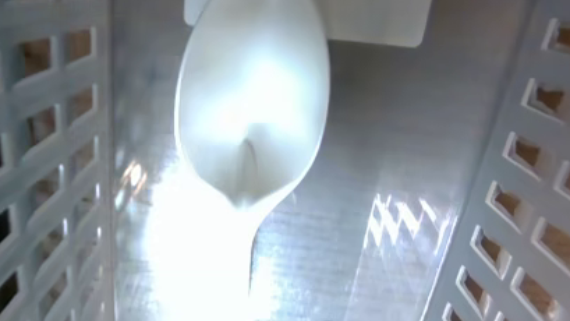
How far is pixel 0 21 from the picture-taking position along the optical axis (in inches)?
2.75

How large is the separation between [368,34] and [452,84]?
0.027 m

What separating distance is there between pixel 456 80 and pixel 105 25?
0.302ft

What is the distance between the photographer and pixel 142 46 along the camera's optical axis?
0.387ft

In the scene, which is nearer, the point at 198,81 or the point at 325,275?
the point at 198,81

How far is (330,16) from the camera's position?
117 millimetres

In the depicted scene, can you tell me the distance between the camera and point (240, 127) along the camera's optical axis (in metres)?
0.100

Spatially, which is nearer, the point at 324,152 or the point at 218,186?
the point at 218,186

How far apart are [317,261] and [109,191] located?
0.222 ft

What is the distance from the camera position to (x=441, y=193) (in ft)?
0.451

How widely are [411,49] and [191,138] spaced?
0.063m

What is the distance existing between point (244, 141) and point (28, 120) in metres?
0.044

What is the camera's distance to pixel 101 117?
0.116 m

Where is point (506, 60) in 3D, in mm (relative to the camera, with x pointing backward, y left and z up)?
(-125, -57, 26)

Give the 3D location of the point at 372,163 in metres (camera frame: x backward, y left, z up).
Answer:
(-0.133, -0.025, -0.001)

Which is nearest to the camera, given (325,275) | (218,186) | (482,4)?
(218,186)

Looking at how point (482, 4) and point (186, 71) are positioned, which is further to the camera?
point (482, 4)

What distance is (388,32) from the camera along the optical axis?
4.72 inches

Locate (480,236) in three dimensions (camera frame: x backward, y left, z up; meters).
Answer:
(-0.131, -0.054, -0.022)

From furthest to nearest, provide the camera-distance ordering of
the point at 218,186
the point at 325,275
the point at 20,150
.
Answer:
1. the point at 325,275
2. the point at 218,186
3. the point at 20,150

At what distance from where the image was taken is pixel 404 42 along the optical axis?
0.121 metres

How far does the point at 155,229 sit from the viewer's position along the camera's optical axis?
5.37 inches

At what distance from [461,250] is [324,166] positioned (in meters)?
0.048
